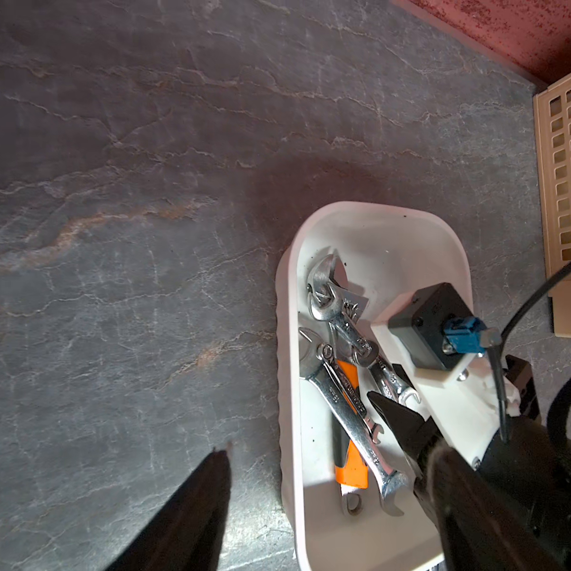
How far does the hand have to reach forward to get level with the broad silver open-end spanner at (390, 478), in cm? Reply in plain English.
The remaining forward travel before the fingers are even with the broad silver open-end spanner at (390, 478) is 10.9 centimetres.
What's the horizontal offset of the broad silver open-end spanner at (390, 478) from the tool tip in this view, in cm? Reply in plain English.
The lateral shift required before the jaws line up with the broad silver open-end spanner at (390, 478) is 5.0 centimetres right.
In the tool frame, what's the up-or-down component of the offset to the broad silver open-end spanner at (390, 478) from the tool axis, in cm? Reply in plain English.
In the end effector frame, the vertical misalignment between the approach axis and the broad silver open-end spanner at (390, 478) is 17.2 centimetres down.
